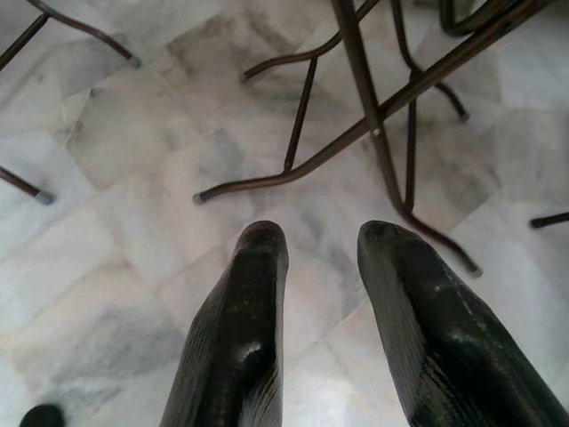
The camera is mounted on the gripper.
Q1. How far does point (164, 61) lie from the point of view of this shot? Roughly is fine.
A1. 39 in

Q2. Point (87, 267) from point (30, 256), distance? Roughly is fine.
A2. 5 in

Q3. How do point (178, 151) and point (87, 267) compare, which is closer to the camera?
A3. point (87, 267)

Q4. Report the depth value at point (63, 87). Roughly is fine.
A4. 37 in

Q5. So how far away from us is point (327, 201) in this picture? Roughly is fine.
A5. 32 in

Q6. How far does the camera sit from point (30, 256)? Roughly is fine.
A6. 28 in

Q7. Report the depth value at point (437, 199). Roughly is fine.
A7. 33 in

